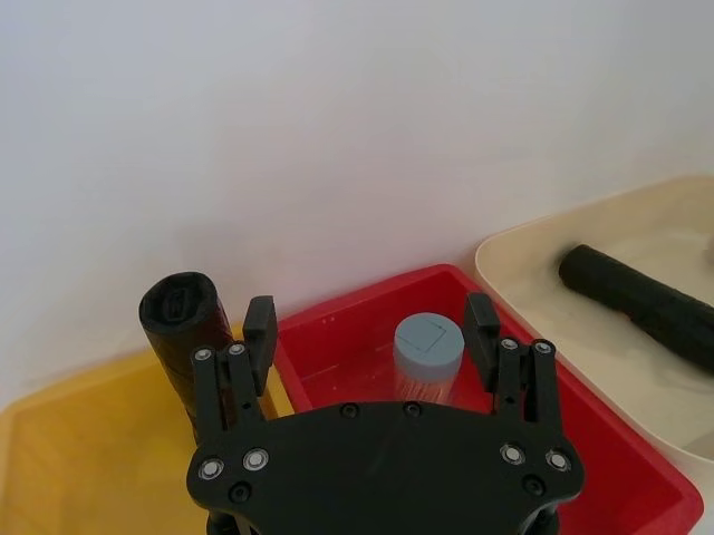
The z-distance from the camera to the point at [263, 94] is 25 cm.
Measured in 3D, the distance from the point at [263, 94] to the point at [244, 414] is 19 cm.
Between the point at [285, 321] and the point at [129, 56], the greater distance from the camera belongs to the point at [285, 321].
Between the point at [244, 414] and the point at [74, 113], the one closer to the camera is the point at [244, 414].
